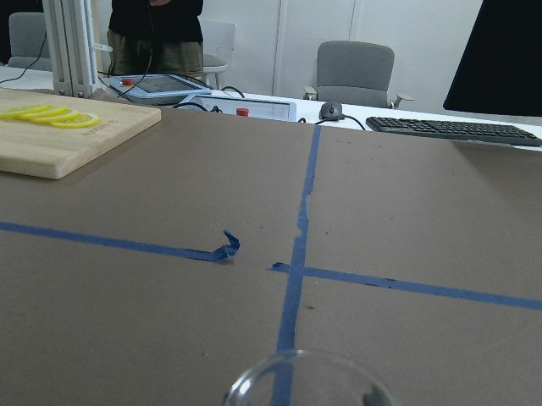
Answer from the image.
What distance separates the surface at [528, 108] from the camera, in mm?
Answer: Depth: 677 mm.
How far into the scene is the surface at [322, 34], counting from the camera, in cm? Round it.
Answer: The camera is 233 cm from the surface at [322, 34].
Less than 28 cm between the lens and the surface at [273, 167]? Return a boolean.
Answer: false
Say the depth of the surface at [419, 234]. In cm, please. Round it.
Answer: 34 cm.
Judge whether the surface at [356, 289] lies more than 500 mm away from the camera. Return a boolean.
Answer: false
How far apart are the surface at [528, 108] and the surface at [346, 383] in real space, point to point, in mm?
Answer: Close to 677 mm.
